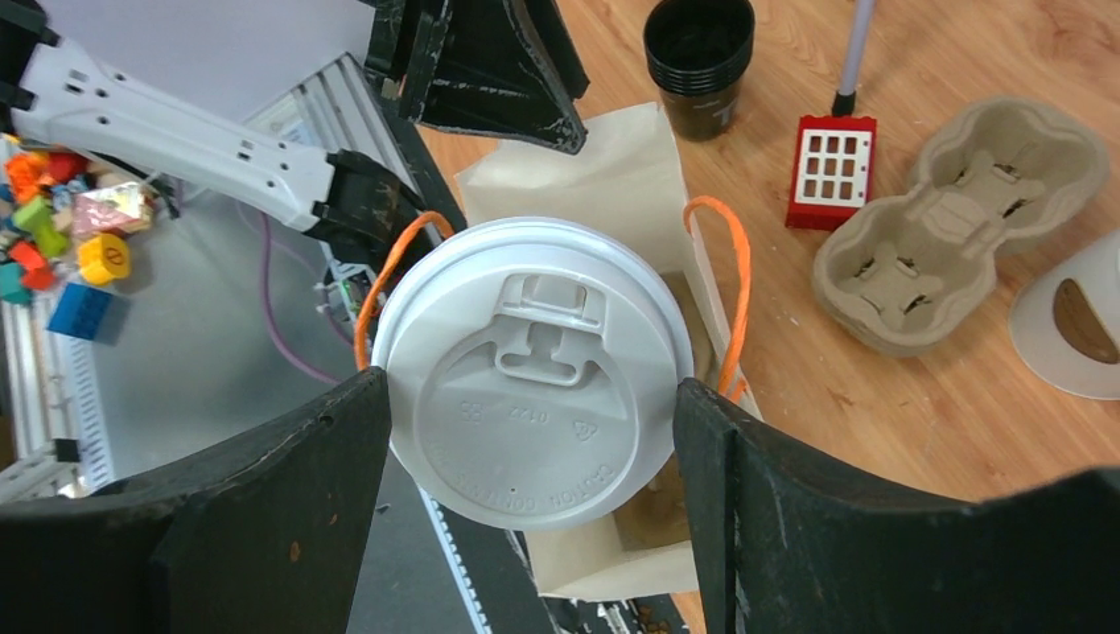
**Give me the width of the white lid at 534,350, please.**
3.0 in

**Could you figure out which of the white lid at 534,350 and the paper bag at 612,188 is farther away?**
the paper bag

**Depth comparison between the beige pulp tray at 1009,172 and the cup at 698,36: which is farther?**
the cup

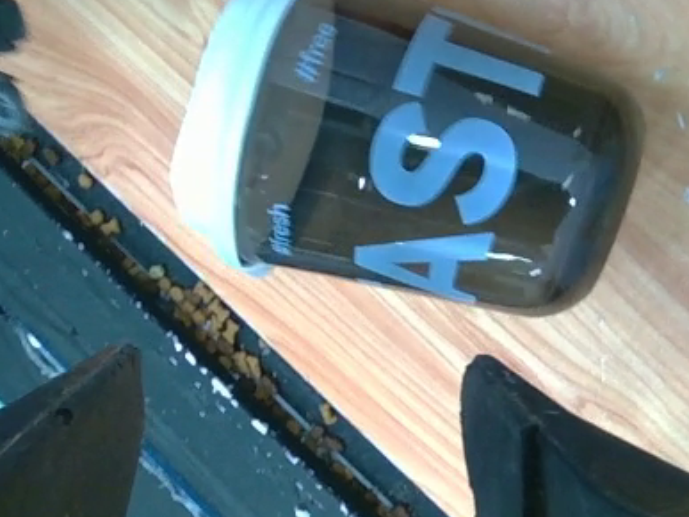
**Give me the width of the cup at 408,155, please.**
2.7 in

